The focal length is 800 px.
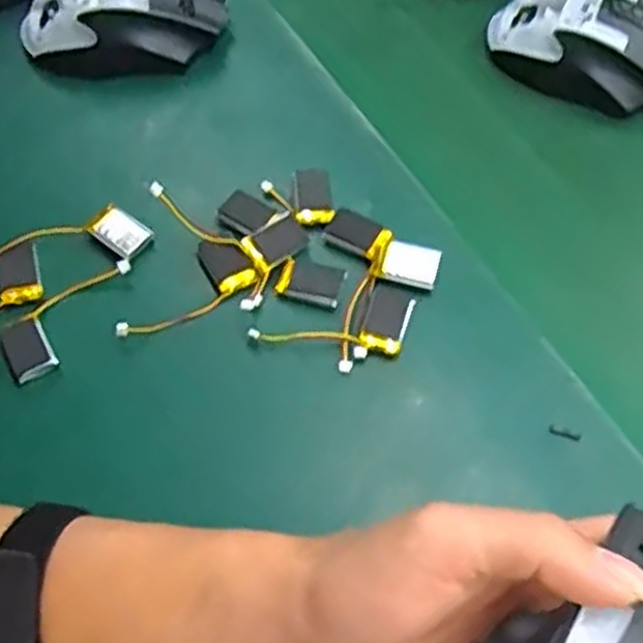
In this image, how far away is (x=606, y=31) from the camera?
458 mm

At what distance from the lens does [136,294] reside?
40.3 cm

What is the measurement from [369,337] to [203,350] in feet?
0.266

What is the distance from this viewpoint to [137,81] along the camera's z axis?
0.470 m

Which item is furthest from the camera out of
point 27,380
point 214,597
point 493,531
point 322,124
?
point 322,124

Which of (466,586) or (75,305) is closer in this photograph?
(466,586)

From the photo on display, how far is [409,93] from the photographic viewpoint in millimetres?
478

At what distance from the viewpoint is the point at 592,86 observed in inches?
18.25

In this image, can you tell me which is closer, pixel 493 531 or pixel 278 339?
pixel 493 531

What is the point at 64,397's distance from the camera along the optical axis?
1.246ft

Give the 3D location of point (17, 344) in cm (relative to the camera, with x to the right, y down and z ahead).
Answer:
(-14.3, 1.1, 37.4)

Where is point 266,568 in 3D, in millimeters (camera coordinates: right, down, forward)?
(-17, 77, 244)

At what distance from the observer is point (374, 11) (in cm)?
52.7

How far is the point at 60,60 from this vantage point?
0.468 meters

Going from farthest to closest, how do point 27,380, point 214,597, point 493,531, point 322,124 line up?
point 322,124
point 27,380
point 214,597
point 493,531

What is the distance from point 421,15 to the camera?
52.9cm

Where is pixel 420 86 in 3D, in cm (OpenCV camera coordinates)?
(5.9, -13.9, 48.6)

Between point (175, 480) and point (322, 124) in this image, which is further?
point (322, 124)

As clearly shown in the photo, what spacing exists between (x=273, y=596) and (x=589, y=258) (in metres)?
0.274

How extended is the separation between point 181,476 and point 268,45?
0.261 m

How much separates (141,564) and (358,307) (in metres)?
0.177

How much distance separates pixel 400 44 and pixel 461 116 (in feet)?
0.227

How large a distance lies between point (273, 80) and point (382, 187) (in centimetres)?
9.9
